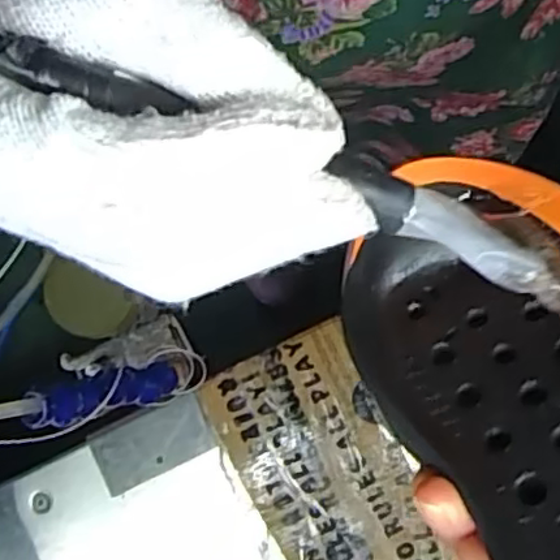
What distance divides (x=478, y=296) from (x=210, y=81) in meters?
0.12

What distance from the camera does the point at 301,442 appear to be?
0.55 m

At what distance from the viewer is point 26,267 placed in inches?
20.20

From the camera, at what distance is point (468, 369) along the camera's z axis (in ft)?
0.78

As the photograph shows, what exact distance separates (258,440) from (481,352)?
13.27 inches

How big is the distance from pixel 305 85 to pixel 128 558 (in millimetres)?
458

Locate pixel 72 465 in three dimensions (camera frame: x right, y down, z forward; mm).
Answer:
(-153, 137, 557)

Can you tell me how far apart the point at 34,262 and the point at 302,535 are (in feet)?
0.88

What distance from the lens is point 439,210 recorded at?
8.10 inches

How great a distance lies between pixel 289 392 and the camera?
0.56 meters

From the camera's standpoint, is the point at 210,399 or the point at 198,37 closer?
the point at 198,37

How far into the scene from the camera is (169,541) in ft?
1.82

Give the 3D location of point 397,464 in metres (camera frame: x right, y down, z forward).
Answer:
(0.083, 0.131, 0.548)

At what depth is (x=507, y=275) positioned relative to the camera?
202 mm

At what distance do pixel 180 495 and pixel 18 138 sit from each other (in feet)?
1.38

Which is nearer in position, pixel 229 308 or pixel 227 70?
pixel 227 70

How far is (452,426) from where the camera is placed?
22.2 cm

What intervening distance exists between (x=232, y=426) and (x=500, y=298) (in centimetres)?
33.6

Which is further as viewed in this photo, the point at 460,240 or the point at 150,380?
the point at 150,380

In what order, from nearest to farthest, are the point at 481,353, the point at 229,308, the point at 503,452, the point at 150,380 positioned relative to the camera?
the point at 503,452 < the point at 481,353 < the point at 150,380 < the point at 229,308

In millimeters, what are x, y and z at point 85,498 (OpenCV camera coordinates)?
(-144, 161, 559)

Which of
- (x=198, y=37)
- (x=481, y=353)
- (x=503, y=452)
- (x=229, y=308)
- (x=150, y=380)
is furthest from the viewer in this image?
(x=229, y=308)

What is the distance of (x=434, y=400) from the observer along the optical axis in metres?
0.23
